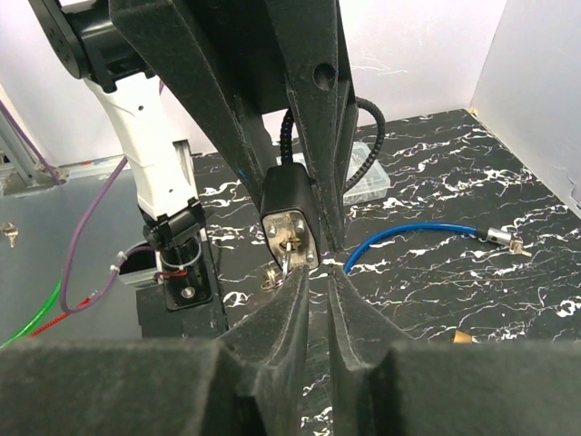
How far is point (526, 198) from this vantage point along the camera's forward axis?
30.46 inches

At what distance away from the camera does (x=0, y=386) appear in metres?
0.033

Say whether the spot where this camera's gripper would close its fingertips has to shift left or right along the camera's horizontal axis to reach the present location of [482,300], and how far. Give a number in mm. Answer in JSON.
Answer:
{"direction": "right", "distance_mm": 303}

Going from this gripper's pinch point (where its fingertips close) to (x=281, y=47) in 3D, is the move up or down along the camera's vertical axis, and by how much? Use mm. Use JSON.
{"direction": "up", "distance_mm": 79}

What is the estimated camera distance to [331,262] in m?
0.672

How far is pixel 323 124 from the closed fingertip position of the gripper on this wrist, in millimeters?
57

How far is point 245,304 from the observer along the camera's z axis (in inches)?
24.47

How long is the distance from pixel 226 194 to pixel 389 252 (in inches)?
13.20

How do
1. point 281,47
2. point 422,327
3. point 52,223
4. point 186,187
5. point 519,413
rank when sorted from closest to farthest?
point 519,413 < point 281,47 < point 186,187 < point 422,327 < point 52,223

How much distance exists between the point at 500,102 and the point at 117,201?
2.896 ft

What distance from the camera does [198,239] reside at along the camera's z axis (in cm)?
64.9

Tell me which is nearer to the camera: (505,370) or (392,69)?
(505,370)

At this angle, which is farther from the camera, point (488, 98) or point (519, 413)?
point (488, 98)

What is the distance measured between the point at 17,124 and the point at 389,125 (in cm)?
75.6

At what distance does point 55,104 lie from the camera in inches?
30.15

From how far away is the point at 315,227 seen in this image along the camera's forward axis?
0.155 m

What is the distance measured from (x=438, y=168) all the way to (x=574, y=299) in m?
0.363

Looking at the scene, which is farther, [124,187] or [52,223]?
[124,187]

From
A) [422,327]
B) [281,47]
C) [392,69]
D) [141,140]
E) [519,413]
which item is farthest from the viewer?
[392,69]

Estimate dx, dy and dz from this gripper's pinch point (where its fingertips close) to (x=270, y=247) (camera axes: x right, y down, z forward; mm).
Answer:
(-17, -9, 4)

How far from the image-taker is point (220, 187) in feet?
2.634

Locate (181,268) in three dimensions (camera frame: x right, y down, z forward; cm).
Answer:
(-17.3, 8.1, 64.3)

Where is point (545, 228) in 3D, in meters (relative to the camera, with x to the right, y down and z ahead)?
(0.491, 0.020, 0.717)

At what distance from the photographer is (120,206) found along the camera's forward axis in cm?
76.9

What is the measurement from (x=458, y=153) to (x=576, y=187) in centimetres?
24.7

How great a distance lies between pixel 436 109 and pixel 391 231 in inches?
18.56

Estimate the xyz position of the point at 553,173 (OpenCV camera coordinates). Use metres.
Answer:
(0.564, -0.095, 0.797)
